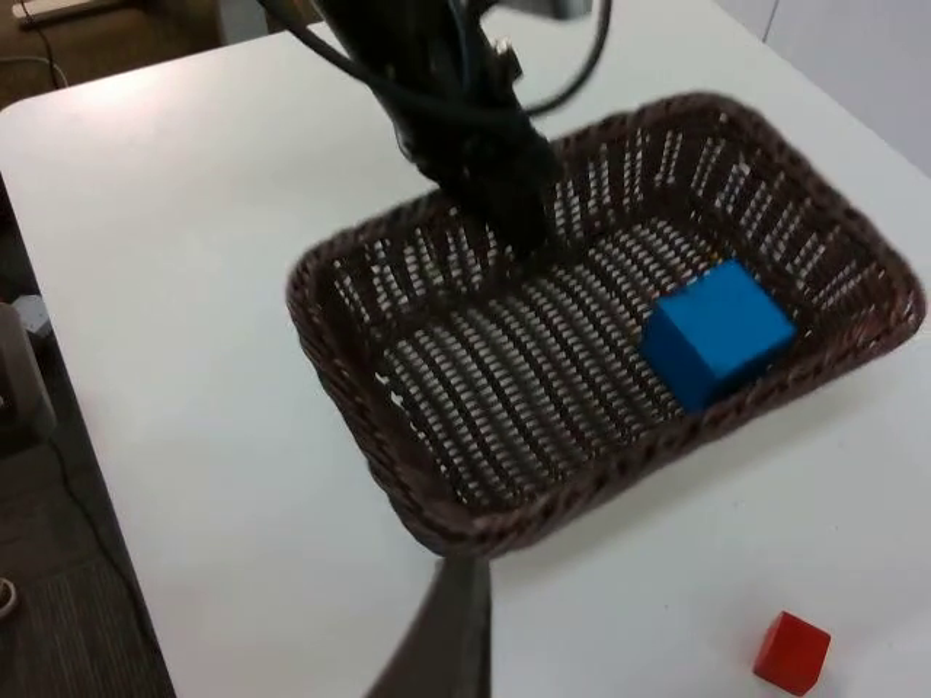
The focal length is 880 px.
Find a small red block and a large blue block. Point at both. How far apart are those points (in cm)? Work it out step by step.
Small red block: at (793, 649), depth ≈ 47.8 cm
Large blue block: at (716, 348), depth ≈ 53.3 cm
Gap across the image ≈ 16.5 cm
Depth gap = 53.3 - 47.8 = 5.5 cm
Total distance = √(gap across the image² + depth gap²) = √(16.5² + 5.5²) = 17.4 cm
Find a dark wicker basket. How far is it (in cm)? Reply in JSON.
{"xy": [480, 438], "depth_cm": 56.7}
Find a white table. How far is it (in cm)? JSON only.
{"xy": [176, 234], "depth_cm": 68.4}
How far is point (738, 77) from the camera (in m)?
0.830
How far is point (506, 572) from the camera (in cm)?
52.8
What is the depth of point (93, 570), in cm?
134.5
